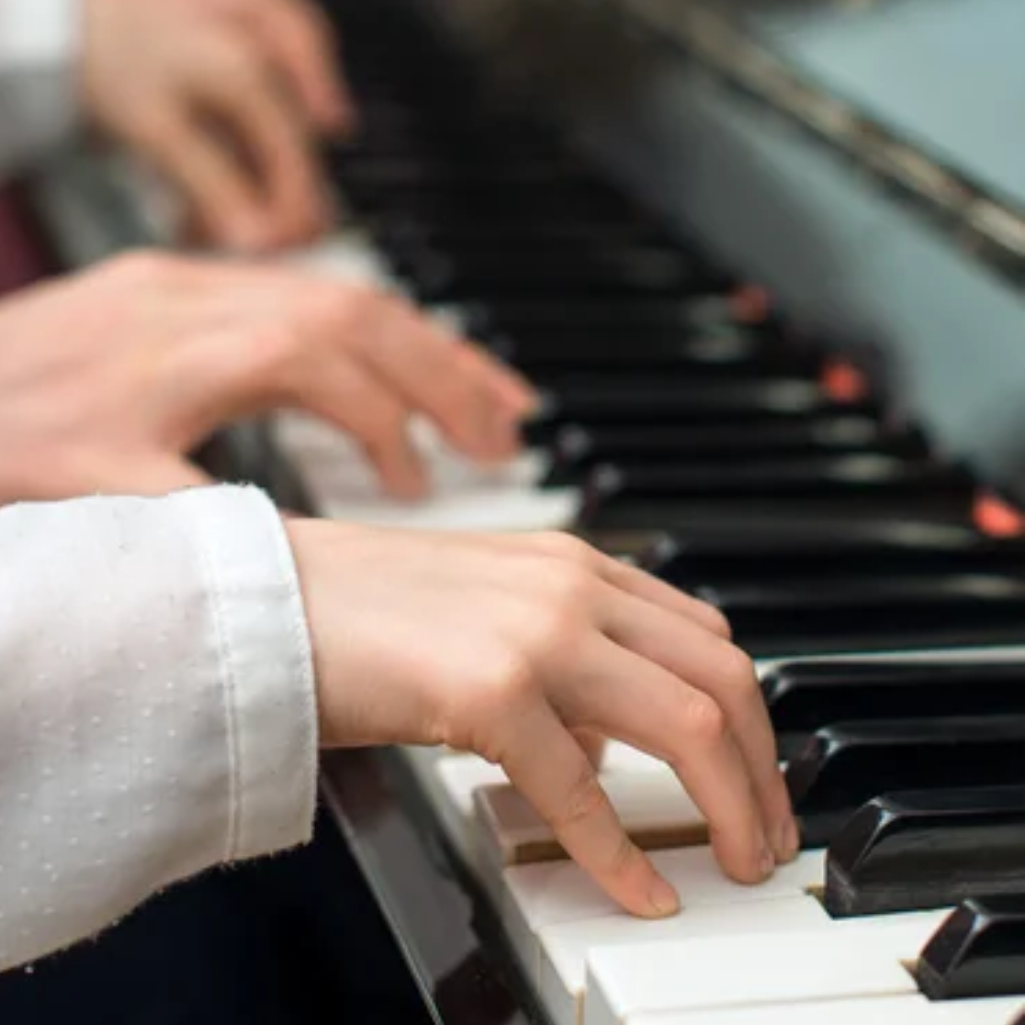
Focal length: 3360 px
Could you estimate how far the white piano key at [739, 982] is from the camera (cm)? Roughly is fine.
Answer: Roughly 57 cm.
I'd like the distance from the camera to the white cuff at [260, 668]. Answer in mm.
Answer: Roughly 608 mm.
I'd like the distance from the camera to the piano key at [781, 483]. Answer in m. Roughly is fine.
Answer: Roughly 0.77 m.
